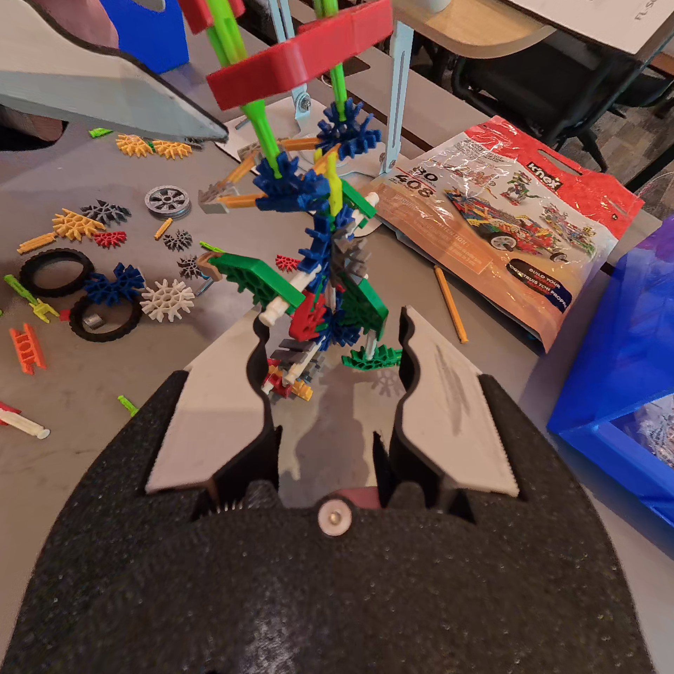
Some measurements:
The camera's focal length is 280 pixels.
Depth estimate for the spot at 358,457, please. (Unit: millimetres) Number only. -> 199
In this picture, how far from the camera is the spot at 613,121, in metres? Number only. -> 2.280
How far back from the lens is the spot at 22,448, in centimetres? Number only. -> 17.1
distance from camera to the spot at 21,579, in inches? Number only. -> 5.8
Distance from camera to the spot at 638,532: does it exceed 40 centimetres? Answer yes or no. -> No.
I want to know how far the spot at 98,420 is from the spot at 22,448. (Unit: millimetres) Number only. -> 40
